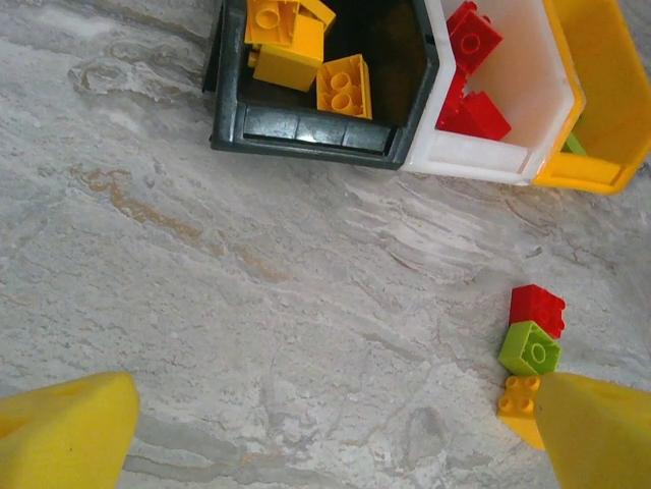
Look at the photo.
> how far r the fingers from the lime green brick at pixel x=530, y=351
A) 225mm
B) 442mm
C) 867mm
A) 225mm
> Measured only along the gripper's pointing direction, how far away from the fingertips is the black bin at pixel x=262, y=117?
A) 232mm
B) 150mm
B) 150mm
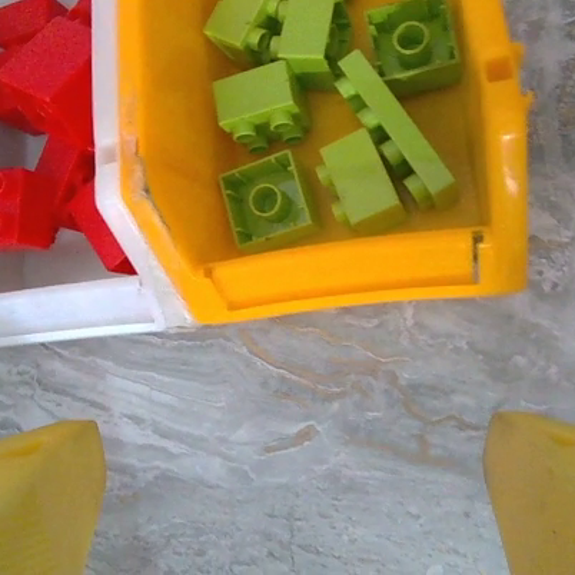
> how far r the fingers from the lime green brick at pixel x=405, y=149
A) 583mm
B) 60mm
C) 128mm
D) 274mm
C) 128mm
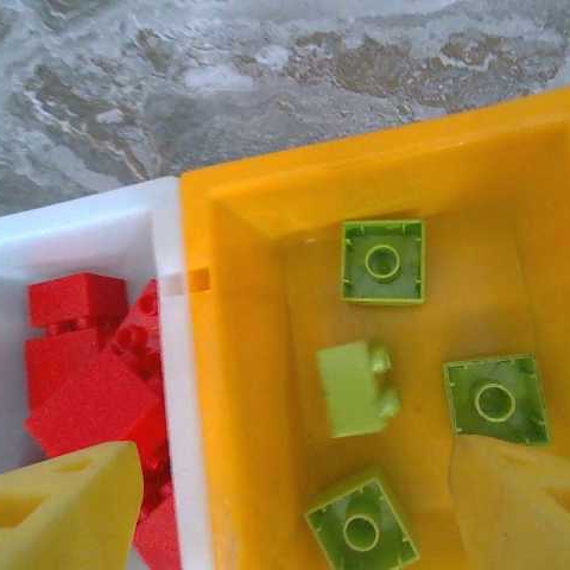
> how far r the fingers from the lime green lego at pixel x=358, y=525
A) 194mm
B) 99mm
B) 99mm
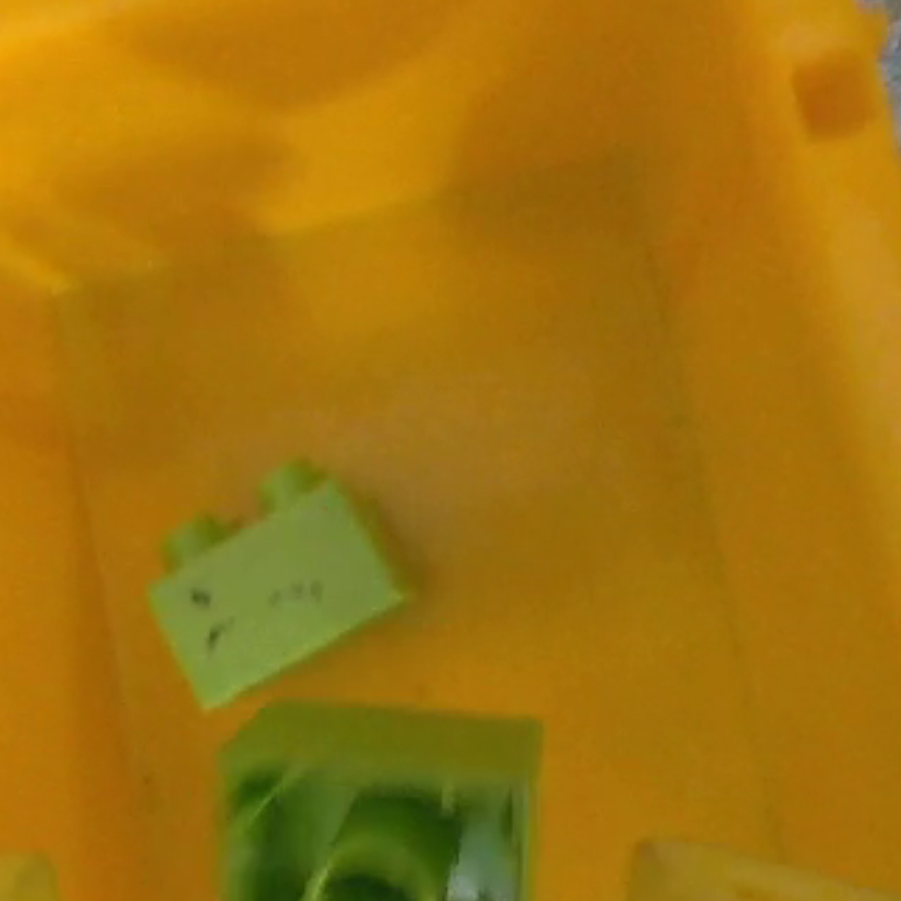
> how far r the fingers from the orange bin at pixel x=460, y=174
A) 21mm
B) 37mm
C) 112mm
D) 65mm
C) 112mm
